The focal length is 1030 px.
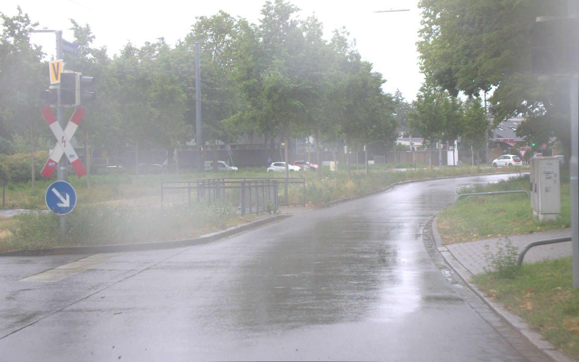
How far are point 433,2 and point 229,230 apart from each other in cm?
4084

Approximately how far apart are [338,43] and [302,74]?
281 inches

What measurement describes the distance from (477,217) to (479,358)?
15.7 meters

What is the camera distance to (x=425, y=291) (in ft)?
39.8

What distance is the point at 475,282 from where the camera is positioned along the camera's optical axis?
498 inches

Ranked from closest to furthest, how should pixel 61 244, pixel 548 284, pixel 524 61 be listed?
pixel 548 284 < pixel 61 244 < pixel 524 61

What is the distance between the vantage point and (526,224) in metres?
21.0

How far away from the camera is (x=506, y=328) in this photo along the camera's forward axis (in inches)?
375

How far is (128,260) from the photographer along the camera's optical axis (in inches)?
714

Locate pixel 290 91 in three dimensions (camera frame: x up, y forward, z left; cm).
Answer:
(293, 3563, -10)

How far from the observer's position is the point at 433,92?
75.0 metres

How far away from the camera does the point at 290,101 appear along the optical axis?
3602 centimetres

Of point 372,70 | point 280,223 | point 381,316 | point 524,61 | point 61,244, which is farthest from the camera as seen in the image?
point 372,70

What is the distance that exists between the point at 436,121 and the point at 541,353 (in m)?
67.9

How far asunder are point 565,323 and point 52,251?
401 inches

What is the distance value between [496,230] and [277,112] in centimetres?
1817

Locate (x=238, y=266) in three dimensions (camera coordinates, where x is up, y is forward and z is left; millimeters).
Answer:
(-1273, 14886, 712)

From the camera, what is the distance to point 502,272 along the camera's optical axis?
12.3 meters

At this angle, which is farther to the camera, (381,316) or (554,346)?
(381,316)

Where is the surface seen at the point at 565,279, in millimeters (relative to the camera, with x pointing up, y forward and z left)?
(-1129, 11552, -3111)

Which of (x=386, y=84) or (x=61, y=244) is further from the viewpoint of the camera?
(x=386, y=84)

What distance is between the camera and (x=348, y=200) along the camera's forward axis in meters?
36.4
